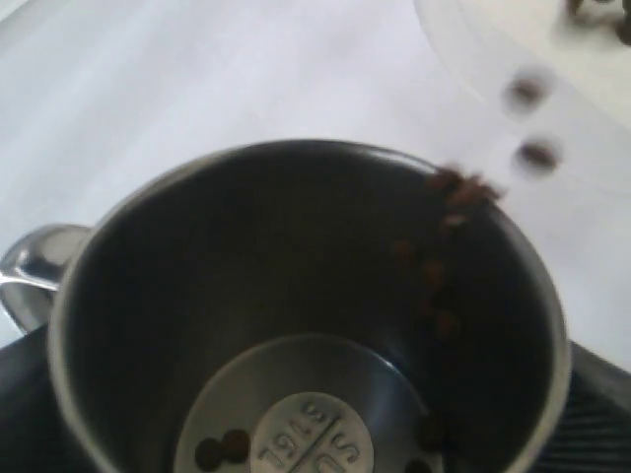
Point (26, 160) appears at a camera distance of 47.9cm.
The camera depth at point (50, 182) is 46.9cm.
For point (89, 27) versus point (592, 197), closer to the camera is point (592, 197).
The z-distance from the camera to point (21, 204) is 46.7cm.
The Euclidean distance from point (89, 27) to point (217, 104) measures 17.4cm.
Measured in 3D, the distance from point (21, 204) to point (26, 160) is 4.5cm.
